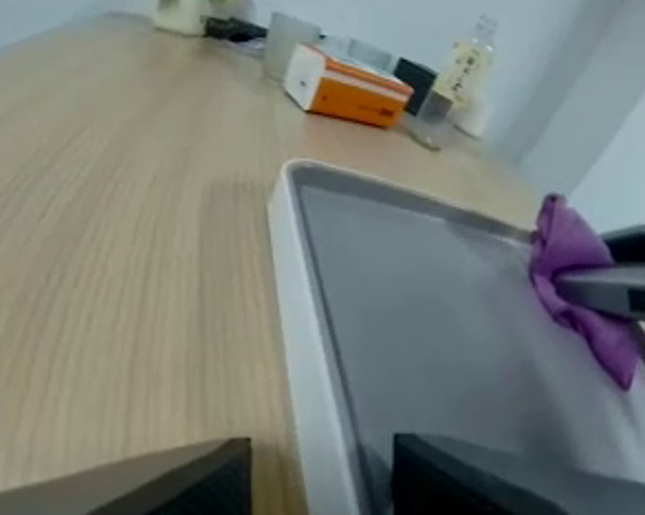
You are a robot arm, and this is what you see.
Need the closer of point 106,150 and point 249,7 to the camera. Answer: Point 106,150.
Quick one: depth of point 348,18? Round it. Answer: 74 centimeters.
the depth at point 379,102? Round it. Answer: 45 centimeters.
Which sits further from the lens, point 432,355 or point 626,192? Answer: Point 626,192.
